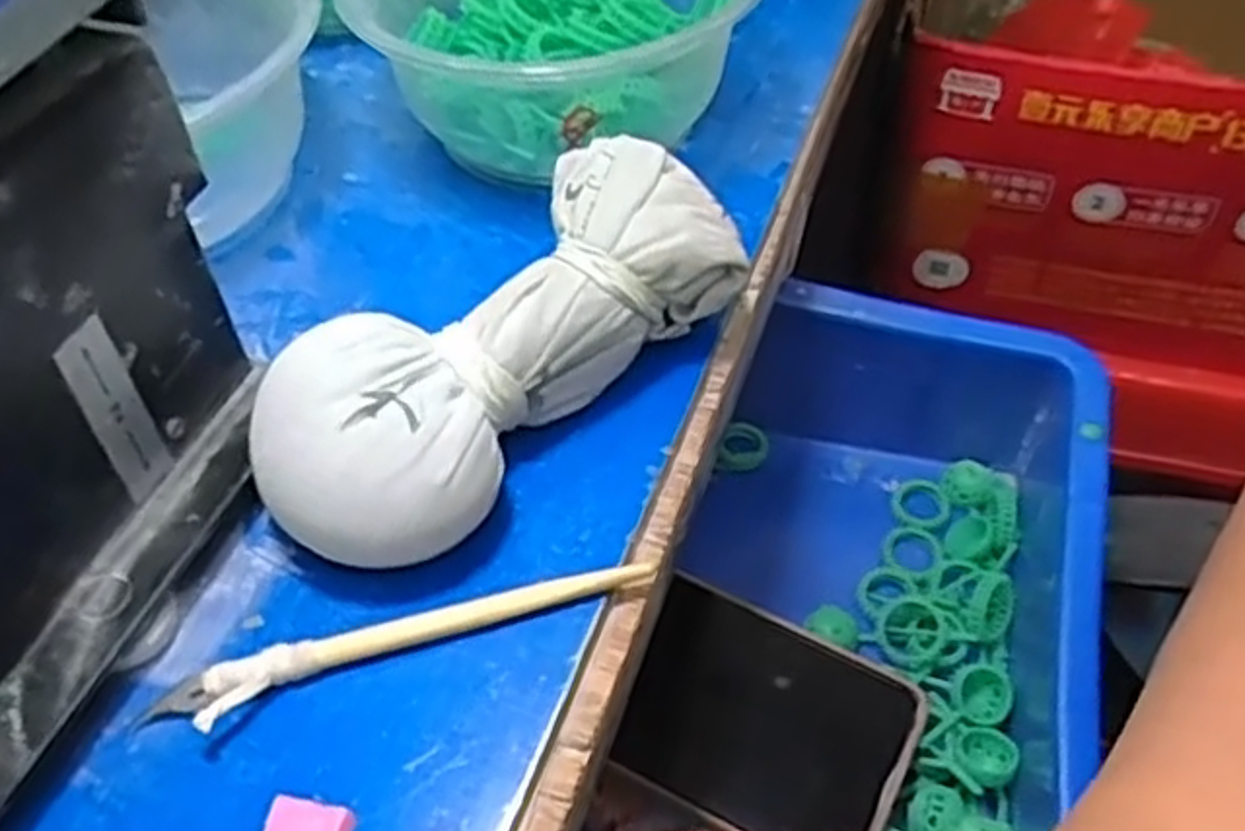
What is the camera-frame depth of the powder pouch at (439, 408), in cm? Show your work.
Opposite edges: (279, 527), (684, 162)
Real size across the view ≈ 14.1 cm
Size in the image = √((684 - 279)² + (527 - 162)²) = 545 px
Focal length ≈ 1120 px
Depth = focal length · real size / size in the image = 1120 · 14.1 / 545 = 29.0 cm
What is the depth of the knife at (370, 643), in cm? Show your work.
Opposite edges: (146, 722), (618, 567)
Real size across the view ≈ 11.5 cm
Size in the image = √((618 - 146)² + (722 - 567)²) = 497 px
Depth = focal length · real size / size in the image = 1120 · 11.5 / 497 = 25.9 cm
